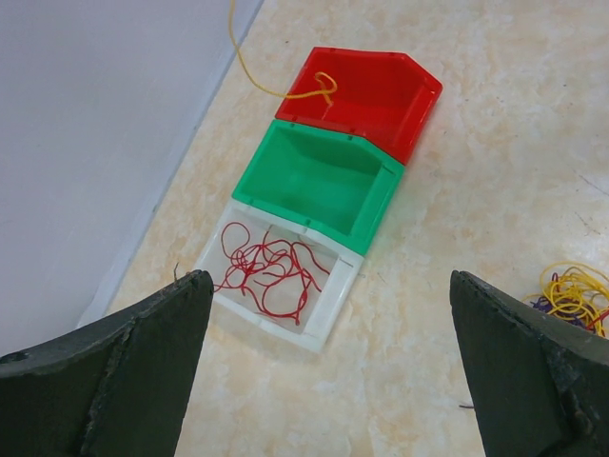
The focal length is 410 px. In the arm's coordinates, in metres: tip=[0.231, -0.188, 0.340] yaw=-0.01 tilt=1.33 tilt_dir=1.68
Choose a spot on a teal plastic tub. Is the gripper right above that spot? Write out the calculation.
Teal plastic tub: at (321, 178)
Going straight down, the gripper lands at: (472, 370)
Offset right in the picture ≈ -0.166 m
Offset up in the picture ≈ 0.259 m
Picture right, in the arm's axes = (cos(yaw), sin(yaw)) = (cos(-0.01), sin(-0.01)) = (1.000, -0.010)
Picture up, in the arm's axes = (-sin(yaw), cos(yaw)) = (0.010, 1.000)
Move = offset right × picture right + offset up × picture up = -0.166 × (1.000, -0.010) + 0.259 × (0.010, 1.000) = (-0.163, 0.261) m
Goal = tip + move = (0.231, -0.188) + (-0.163, 0.261) = (0.068, 0.073) m
Length of the move = √((-0.163)² + 0.261²) = 0.308 m
Lined up (within 0.02 m)? 0.308 ≥ 0.02, so no
